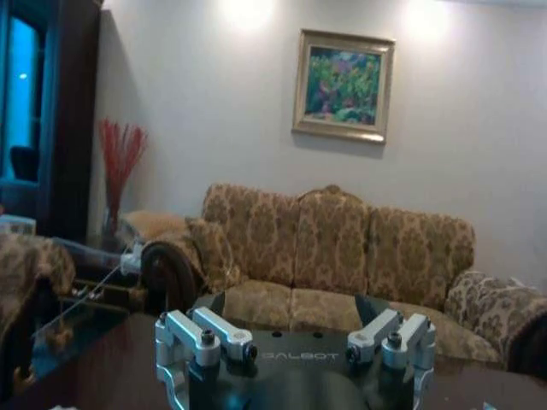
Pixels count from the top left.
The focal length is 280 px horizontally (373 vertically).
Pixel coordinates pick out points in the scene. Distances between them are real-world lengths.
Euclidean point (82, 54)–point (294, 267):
7.1 ft
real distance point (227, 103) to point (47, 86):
4.4 ft
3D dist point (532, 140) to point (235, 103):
8.0 ft
